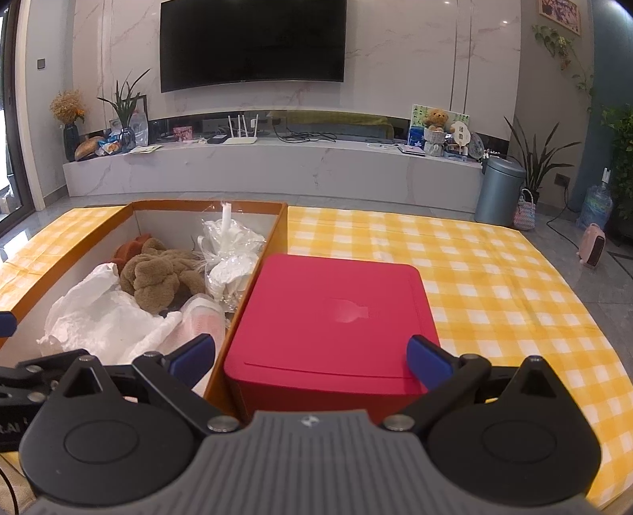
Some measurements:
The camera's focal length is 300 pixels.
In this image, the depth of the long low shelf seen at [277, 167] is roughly 5 feet.
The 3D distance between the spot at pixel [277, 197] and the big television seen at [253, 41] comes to 3 feet.
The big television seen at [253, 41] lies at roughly 5 feet from the camera.
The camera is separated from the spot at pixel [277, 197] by 6 feet.
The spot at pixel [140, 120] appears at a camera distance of 6 feet.
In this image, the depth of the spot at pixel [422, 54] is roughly 5 feet.
